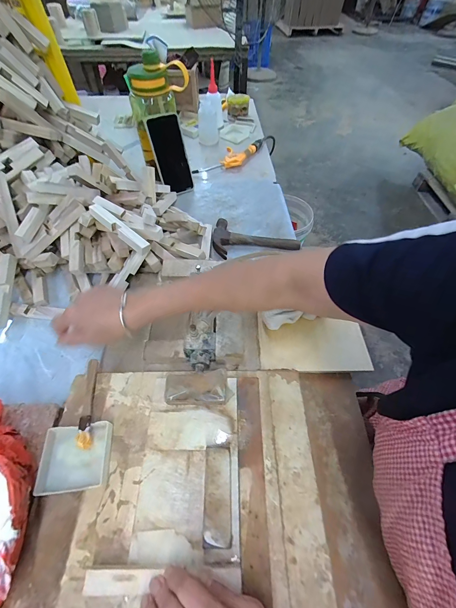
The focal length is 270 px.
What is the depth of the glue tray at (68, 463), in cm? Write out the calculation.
Edge pixels: (40, 459), (108, 458)
Actual span across the line of sight ≈ 8.3 cm
Apparent span = √((108 - 40)² + (459 - 458)²) = 68 px
Depth = focal length × actual span / apparent span = 270 × 8.3 / 68 = 33.0 cm
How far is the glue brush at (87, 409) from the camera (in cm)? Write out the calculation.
Edge pixels: (90, 360), (84, 450)
Actual span across the line of sight ≈ 12.2 cm
Apparent span = √((90 - 84)² + (450 - 360)²) = 90 px
Depth = focal length × actual span / apparent span = 270 × 12.2 / 90 = 36.6 cm
